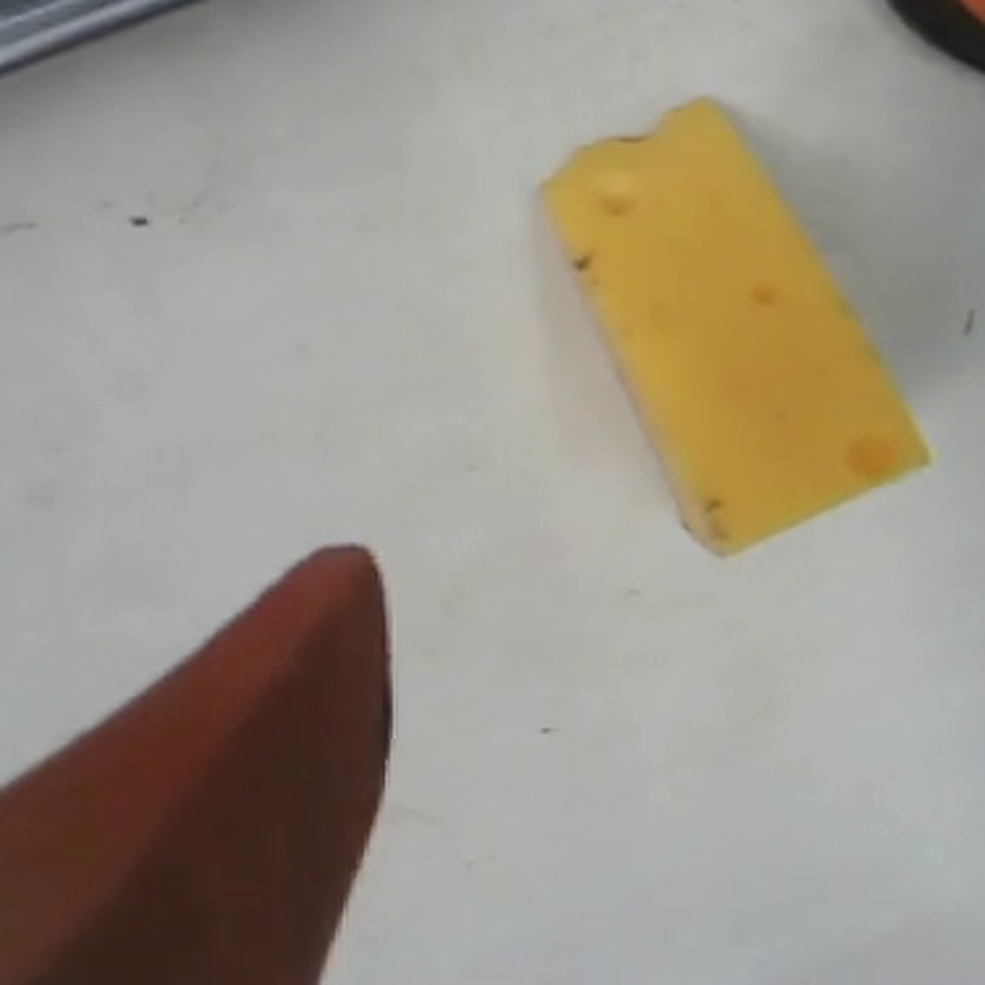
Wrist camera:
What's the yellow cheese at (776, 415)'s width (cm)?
I'd put it at 3.4 cm.
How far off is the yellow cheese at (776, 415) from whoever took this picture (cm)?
18.3 cm or so.
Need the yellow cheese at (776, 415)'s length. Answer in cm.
Best guess, 6.4 cm.
